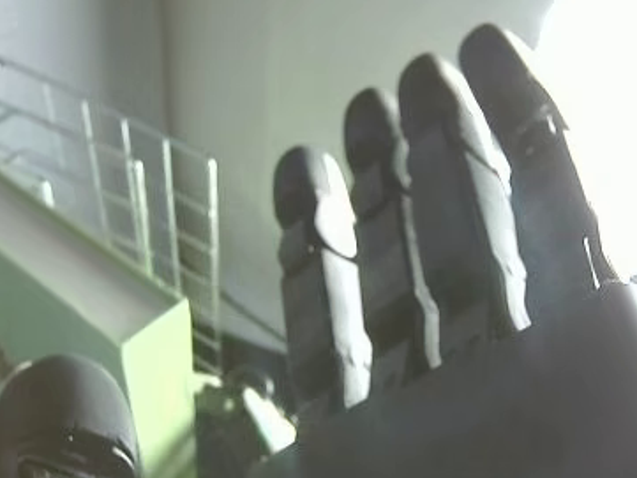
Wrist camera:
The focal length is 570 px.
If you measured from the camera, would pixel (163, 90) or pixel (69, 108) be closer? Reply in plain English.
Looking at pixel (163, 90) and pixel (69, 108), what sits nearer the lens is pixel (69, 108).
Does pixel (516, 422) or pixel (424, 22) sit farther from the camera? Reply in plain English.
Out of pixel (516, 422) and pixel (424, 22), the one further from the camera is pixel (424, 22).
What's the distance from my viewpoint to pixel (424, 18)? Reply in plain English.
The depth of pixel (424, 18) is 38.7 cm.
What depth would a depth sensor at the camera report for pixel (583, 445)? Reply in plain English.
The range from the camera to pixel (583, 445) is 5.8 cm.
What distance separates pixel (547, 11) from the camera? Reply in plain English.
The distance between the lens and pixel (547, 11) is 35.9 cm.
